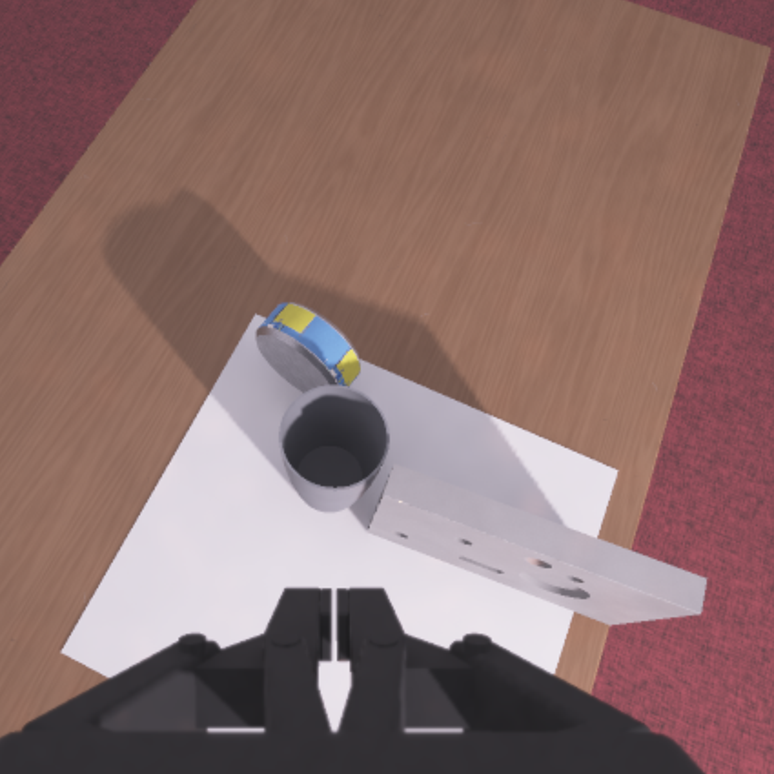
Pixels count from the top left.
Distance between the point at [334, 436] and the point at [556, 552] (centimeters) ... 19.6
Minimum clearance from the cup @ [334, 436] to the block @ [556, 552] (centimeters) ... 0.7
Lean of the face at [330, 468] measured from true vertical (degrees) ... 90
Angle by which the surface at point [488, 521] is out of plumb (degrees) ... 89
